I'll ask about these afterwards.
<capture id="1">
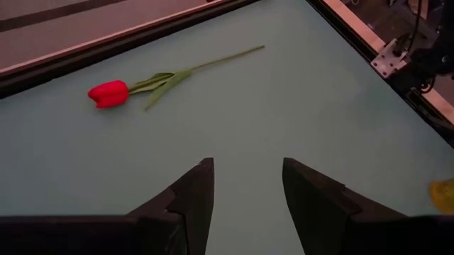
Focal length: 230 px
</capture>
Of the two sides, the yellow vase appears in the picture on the right.
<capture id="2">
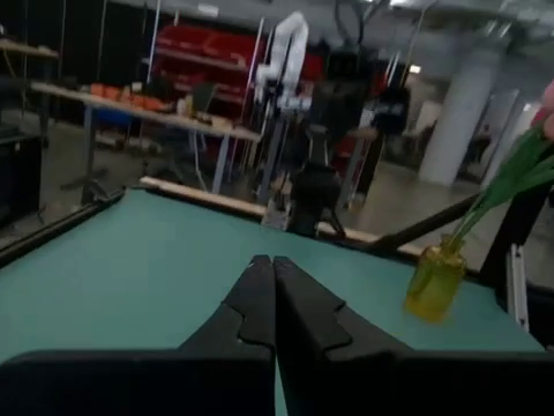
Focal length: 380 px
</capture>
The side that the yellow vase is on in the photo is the right.
